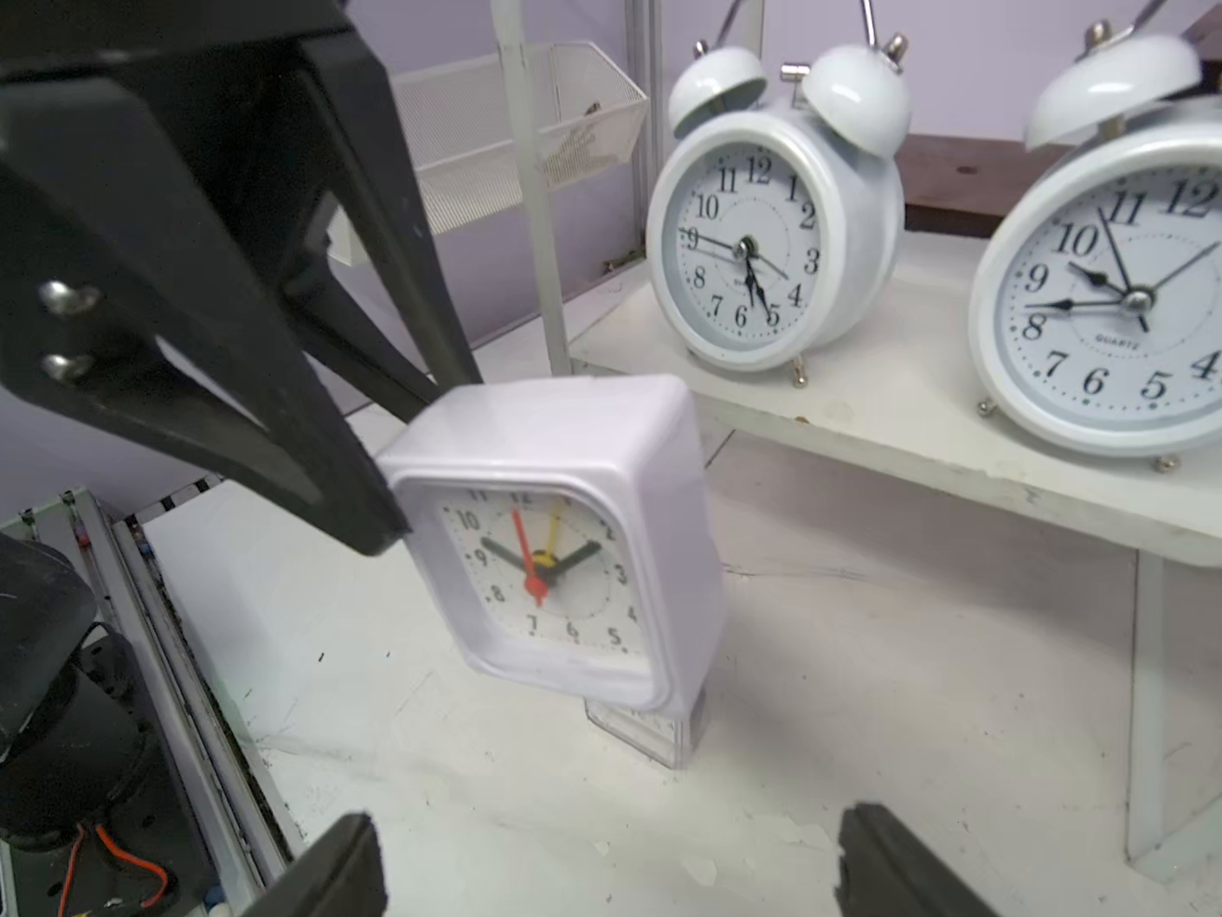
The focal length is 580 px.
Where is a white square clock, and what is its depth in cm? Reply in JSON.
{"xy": [543, 478], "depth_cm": 9.5}
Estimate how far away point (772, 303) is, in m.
0.218
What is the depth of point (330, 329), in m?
0.145
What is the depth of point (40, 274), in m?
0.086
